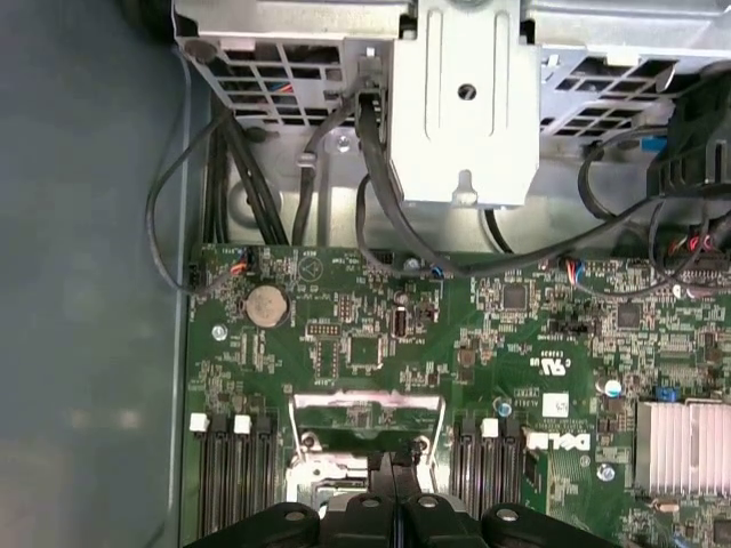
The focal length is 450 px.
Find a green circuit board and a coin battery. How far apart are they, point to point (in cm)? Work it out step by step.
Green circuit board: at (343, 331), depth ≈ 22.7 cm
Coin battery: at (266, 305), depth ≈ 22.1 cm
Difference in the image plane ≈ 3.9 cm
Depth difference = 22.7 − 22.1 = 0.6 cm
Distance = √(difference in the image plane² + depth difference²) = √(3.9² + 0.6²) = 3.9 cm
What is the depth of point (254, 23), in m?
0.149
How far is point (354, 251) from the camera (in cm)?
22.8
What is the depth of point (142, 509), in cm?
19.0
